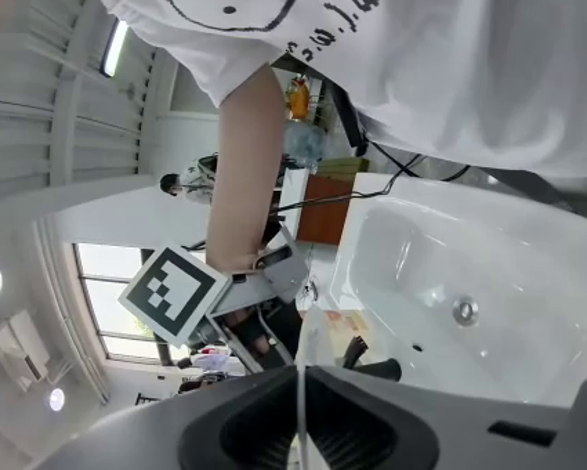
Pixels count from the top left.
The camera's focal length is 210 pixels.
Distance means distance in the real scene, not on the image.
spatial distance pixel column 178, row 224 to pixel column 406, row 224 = 12ft.
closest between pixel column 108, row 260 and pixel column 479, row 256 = Pixel column 479, row 256.
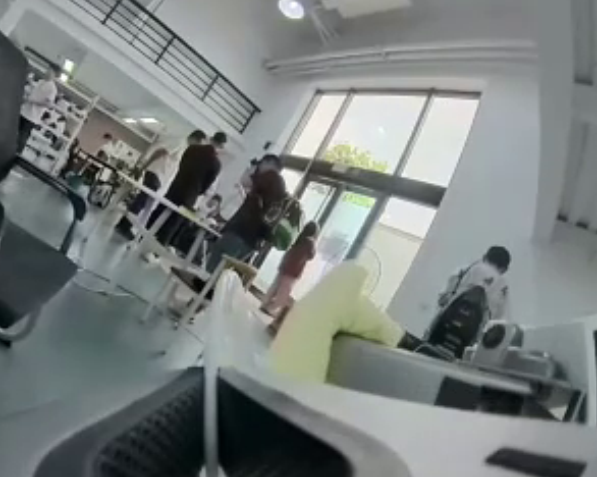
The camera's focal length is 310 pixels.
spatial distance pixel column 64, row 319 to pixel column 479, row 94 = 18ft.
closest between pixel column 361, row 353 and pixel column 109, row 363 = Pixel column 361, row 353.
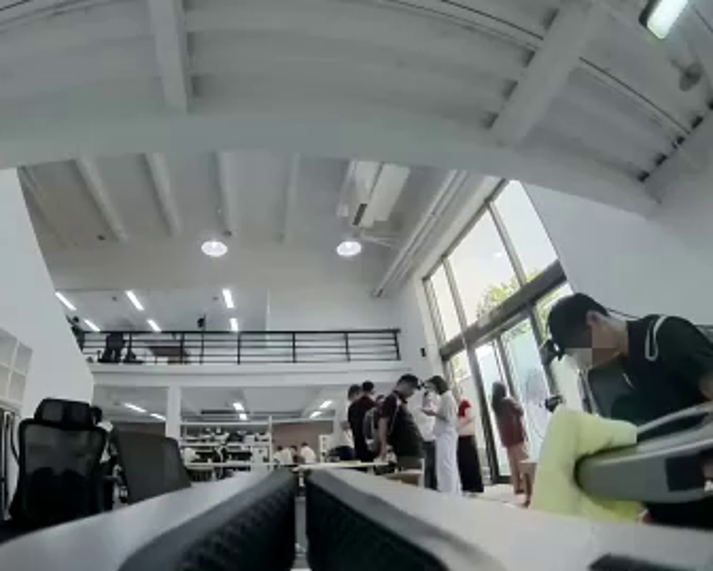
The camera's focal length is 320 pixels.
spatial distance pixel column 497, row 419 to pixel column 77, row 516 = 15ft.
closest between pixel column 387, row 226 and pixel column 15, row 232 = Pixel column 15, row 232.
